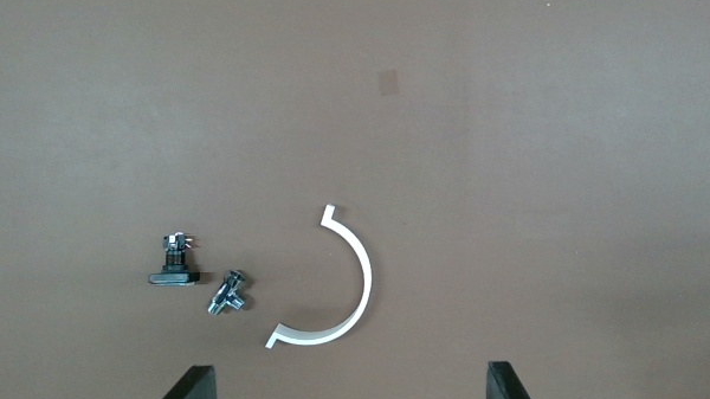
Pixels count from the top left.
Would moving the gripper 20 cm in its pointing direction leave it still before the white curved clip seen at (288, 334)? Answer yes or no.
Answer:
yes
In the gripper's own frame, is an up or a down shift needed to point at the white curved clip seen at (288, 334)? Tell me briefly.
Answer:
Move down.
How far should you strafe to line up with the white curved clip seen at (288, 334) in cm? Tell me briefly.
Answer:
I'd say 11 cm left.
